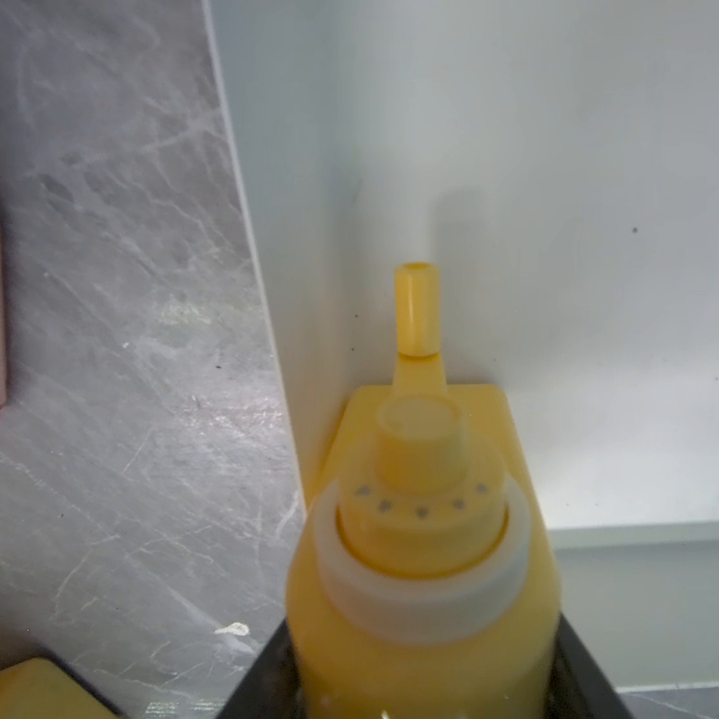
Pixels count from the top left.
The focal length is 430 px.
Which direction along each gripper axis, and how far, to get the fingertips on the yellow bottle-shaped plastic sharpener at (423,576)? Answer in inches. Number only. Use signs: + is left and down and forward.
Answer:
(0.0, -1.4, -0.7)
